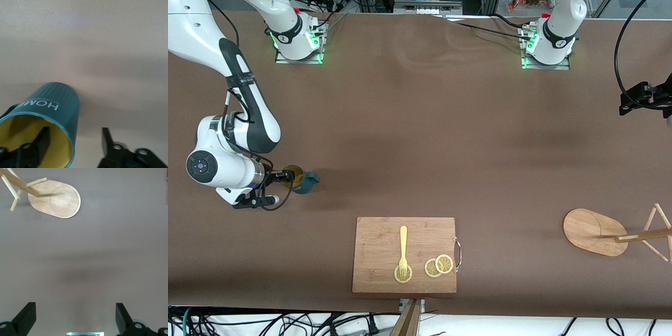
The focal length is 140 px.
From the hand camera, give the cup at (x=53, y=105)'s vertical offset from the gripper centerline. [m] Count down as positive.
-0.040

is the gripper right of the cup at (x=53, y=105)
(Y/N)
Y

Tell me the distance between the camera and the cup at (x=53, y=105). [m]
0.142

